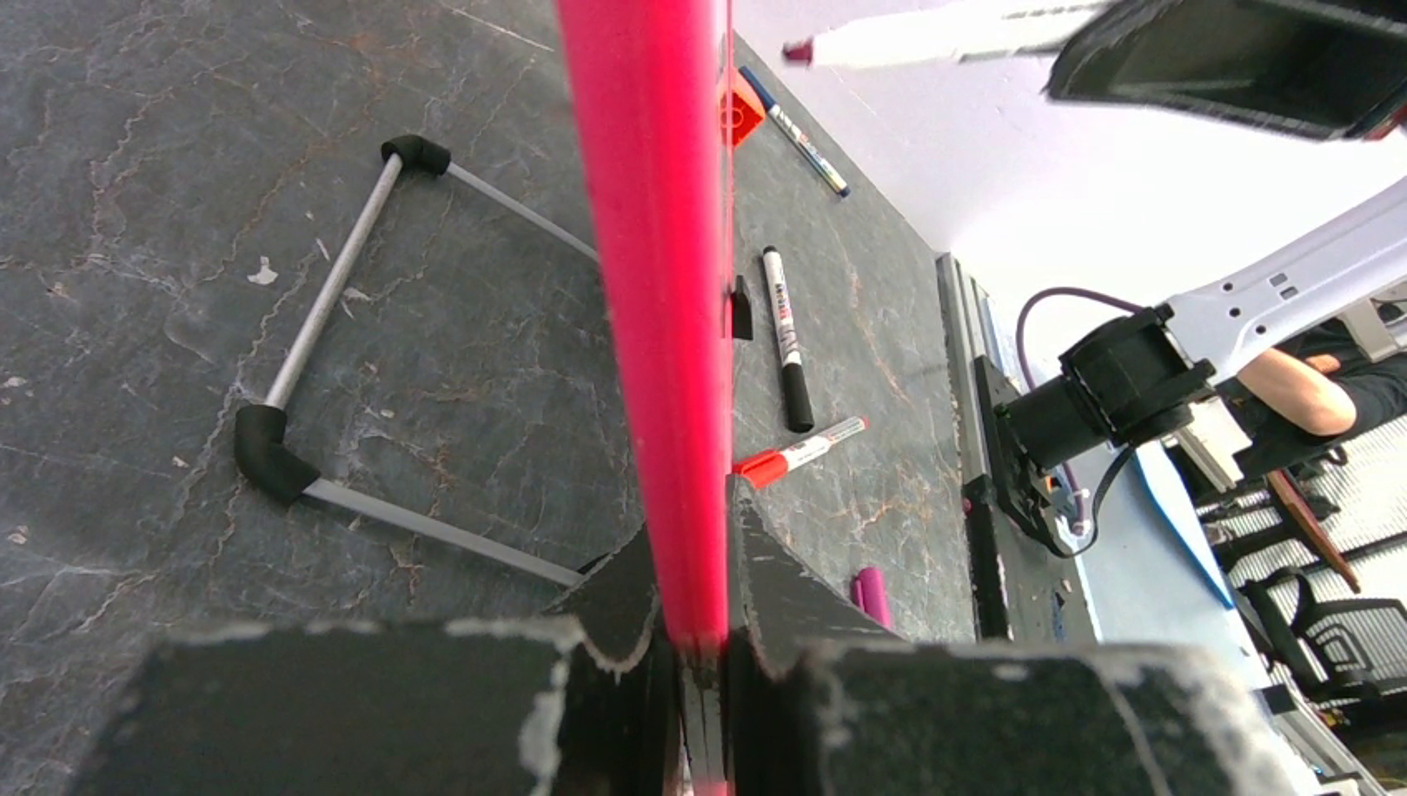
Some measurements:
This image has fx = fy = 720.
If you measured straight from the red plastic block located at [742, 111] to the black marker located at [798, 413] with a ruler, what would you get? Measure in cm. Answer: 24.4
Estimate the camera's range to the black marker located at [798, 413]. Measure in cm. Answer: 36.7
